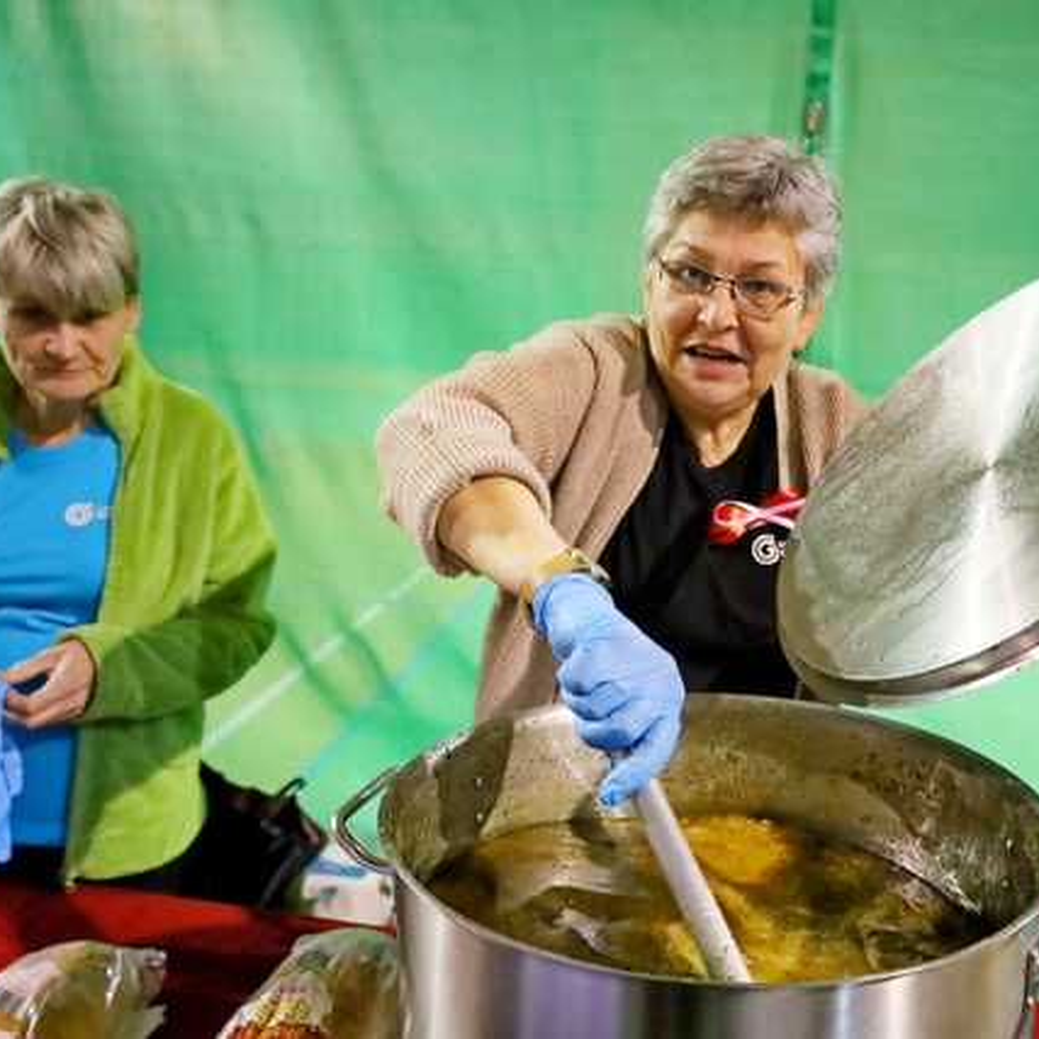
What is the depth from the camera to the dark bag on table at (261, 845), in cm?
202.7
